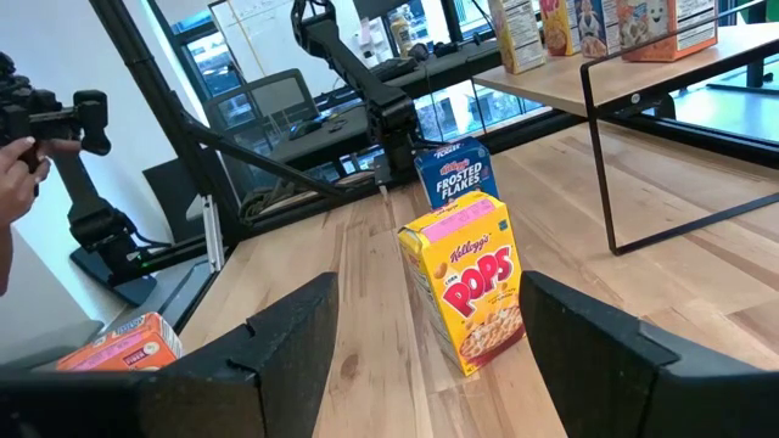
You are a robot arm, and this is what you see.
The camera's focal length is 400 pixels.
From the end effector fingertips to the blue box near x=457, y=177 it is thirty-two centimetres.
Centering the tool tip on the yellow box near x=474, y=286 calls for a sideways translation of four centimetres right.
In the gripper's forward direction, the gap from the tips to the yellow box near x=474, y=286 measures fifteen centimetres.
